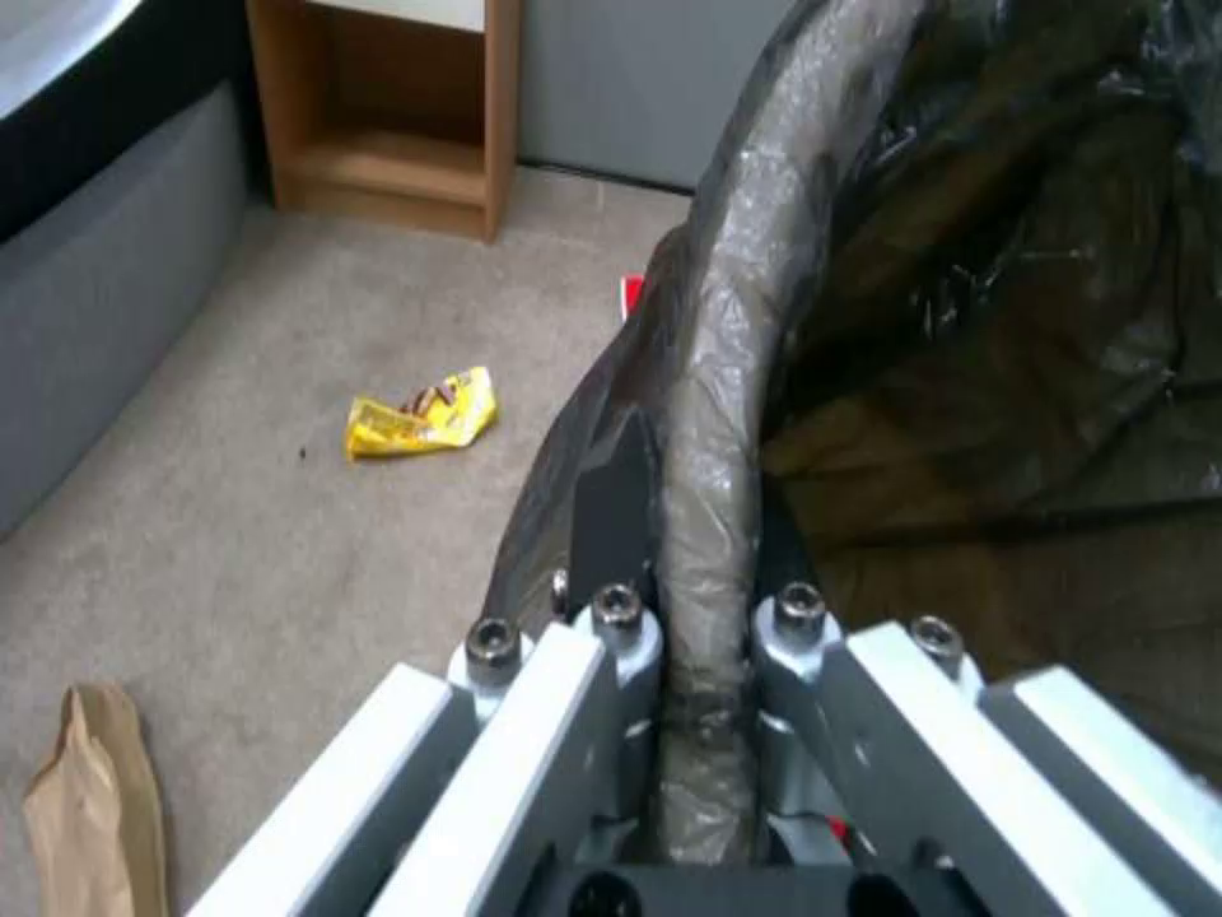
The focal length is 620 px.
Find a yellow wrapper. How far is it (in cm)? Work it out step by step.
Location: (379, 428)
Endpoints: (345, 439), (494, 401)
Size in the image = √((494 - 345)² + (439 - 401)²) = 154 px
True size ≈ 18.2 cm
Depth = focal length · true size / size in the image = 620 · 18.2 / 154 = 73.3 cm
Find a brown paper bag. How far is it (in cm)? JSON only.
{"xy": [91, 800], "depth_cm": 42.8}
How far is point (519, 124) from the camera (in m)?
1.302
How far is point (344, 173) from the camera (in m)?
1.063
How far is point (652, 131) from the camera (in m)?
1.298
